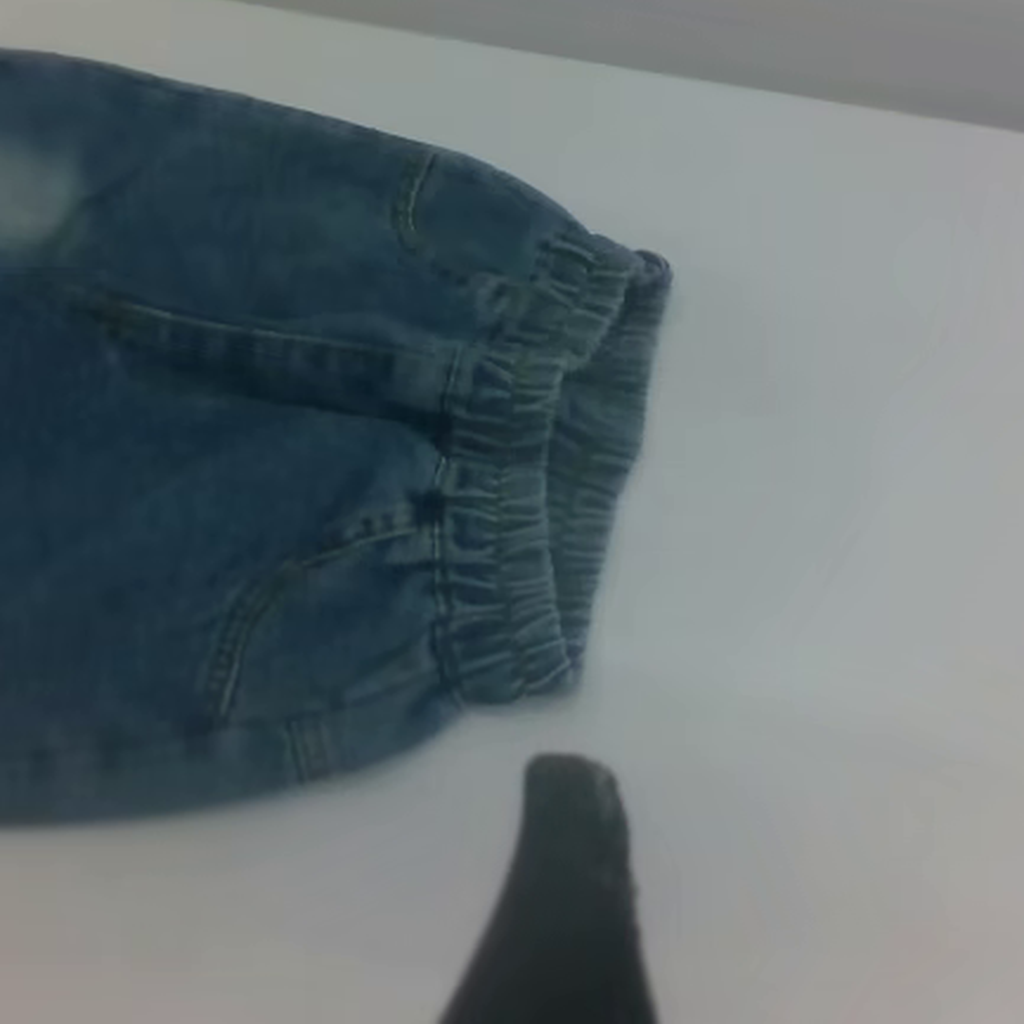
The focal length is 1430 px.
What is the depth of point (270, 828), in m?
0.458
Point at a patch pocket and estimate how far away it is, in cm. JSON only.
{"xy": [322, 634], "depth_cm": 49.8}
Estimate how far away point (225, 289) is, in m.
0.604
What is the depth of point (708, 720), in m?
0.489
